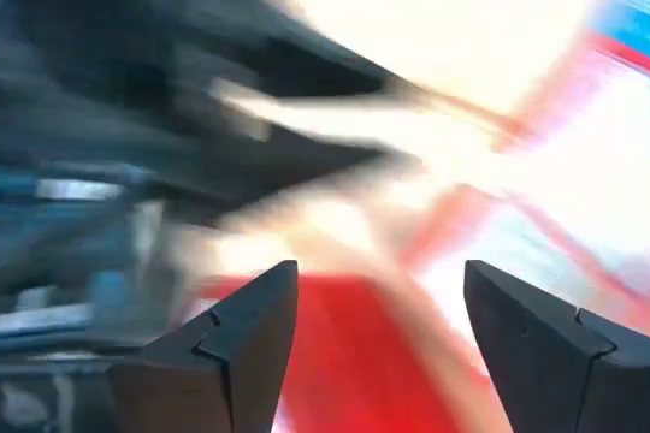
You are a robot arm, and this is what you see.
In the wrist camera view, aligning the jaws with the box at pixel (644,156) takes a move of 9.6 centimetres to the right and 2.6 centimetres up.
Looking down the gripper's axis, the fingertips are behind the box at pixel (644,156) by 4.5 centimetres.
